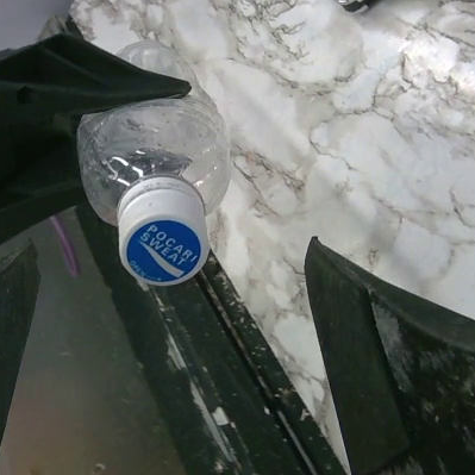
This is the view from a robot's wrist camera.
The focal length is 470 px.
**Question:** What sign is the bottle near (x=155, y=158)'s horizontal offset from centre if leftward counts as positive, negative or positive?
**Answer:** Positive.

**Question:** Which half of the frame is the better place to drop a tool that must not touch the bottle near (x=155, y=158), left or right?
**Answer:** Right.

